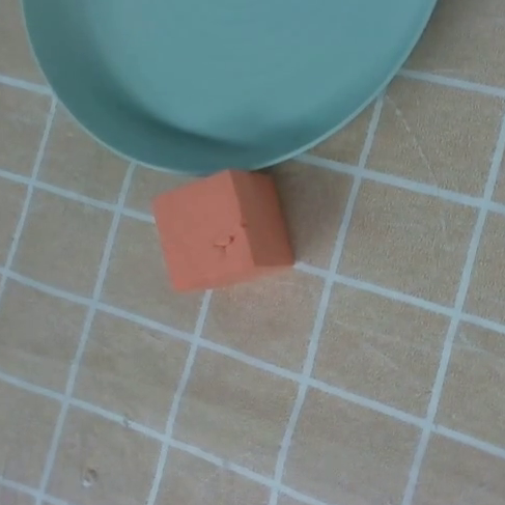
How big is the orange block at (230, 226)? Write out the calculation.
Physical size ≈ 4.6 cm
Edge pixels: (162, 246), (281, 213)
Size in pixels = √((281 − 162)² + (246 − 213)²) = 123 px
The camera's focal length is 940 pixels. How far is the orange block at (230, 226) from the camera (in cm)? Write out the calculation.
Depth = focal length × physical size ÷ size in pixels = 940 × 4.6 ÷ 123 = 35.2 cm
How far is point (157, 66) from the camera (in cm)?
38.8
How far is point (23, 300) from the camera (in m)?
0.401
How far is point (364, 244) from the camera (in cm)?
34.6
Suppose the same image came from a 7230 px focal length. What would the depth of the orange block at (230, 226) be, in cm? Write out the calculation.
Depth = focal length × physical size ÷ size in pixels = 7230 × 4.6 ÷ 123 = 270.4 cm
